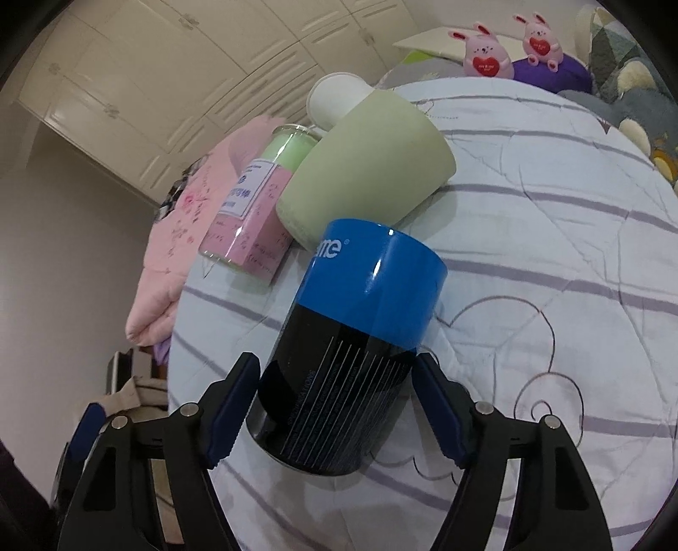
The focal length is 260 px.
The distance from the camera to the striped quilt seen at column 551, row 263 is 10 cm.
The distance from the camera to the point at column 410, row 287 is 10 cm.
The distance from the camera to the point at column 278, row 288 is 21 cm.
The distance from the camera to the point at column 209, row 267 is 28 cm.
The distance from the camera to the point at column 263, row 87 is 126 cm.
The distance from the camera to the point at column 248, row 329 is 21 cm.
